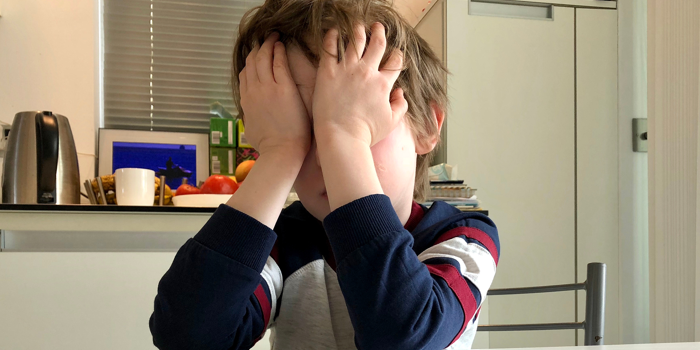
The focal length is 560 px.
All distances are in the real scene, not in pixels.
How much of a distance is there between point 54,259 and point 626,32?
2.13 metres

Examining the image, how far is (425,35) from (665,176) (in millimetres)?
1032

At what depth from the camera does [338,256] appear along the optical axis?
1.54 ft

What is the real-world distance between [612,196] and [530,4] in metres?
0.80

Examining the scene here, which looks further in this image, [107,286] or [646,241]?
[646,241]

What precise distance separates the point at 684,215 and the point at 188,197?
1503 millimetres

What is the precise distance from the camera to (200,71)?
240cm

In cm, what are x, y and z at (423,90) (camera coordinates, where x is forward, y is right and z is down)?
(72, 9, -11)

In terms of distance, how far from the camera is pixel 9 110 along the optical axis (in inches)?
81.8

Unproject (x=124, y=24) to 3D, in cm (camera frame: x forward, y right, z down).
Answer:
(232, -95, -63)

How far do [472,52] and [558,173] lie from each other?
1.84ft

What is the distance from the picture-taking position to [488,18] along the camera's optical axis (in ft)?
6.86

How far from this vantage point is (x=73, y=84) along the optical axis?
84.9 inches

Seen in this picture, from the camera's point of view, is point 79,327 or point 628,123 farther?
point 628,123

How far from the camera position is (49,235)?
1421 mm

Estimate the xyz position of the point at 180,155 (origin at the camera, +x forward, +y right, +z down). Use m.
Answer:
(2.28, -0.70, -0.08)

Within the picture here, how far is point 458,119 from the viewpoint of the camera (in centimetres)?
206

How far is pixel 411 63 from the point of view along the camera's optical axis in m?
0.67

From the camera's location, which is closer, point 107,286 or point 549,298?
point 107,286

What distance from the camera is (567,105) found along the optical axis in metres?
2.14

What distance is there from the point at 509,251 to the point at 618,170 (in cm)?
54
